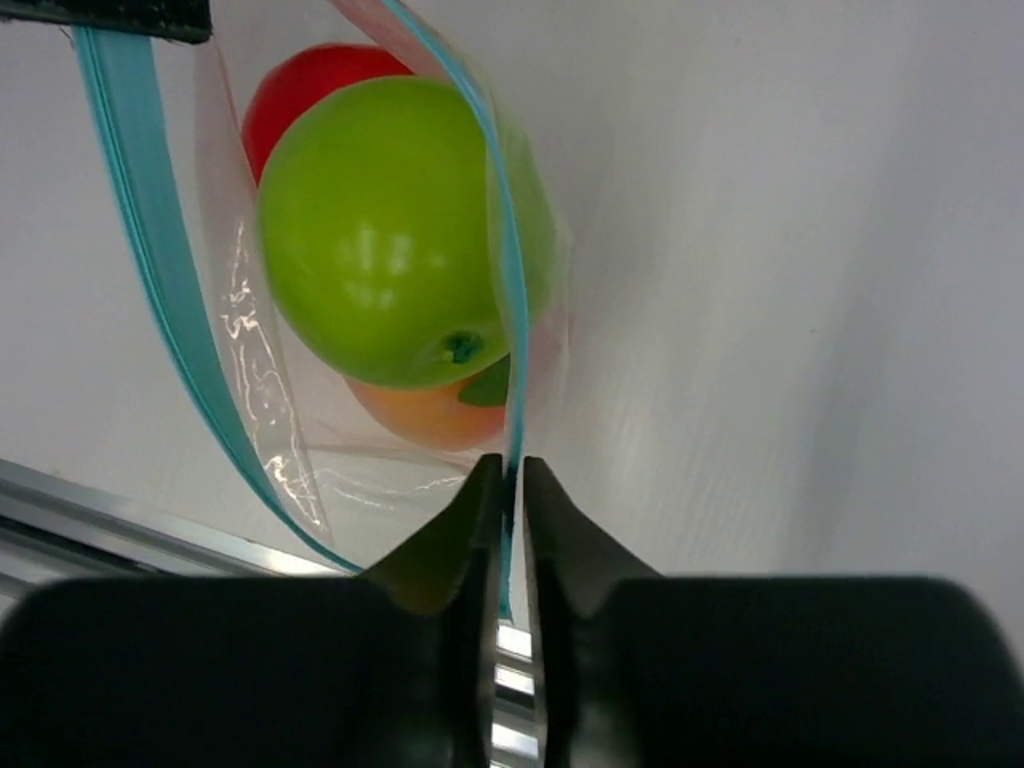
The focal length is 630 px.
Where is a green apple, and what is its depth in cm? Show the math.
Position in the image: (381, 272)
Endpoints: (361, 83), (394, 387)
Size in pixels = √((394 - 361)² + (387 - 83)²) = 306 px
Real size ≈ 7.4 cm
Depth = focal length · real size / size in pixels = 630 · 7.4 / 306 = 15.2 cm
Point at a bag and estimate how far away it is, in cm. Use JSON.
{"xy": [354, 460], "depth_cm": 28.9}
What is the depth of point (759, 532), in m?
0.28
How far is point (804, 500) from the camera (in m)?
0.28
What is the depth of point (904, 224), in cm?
27.7
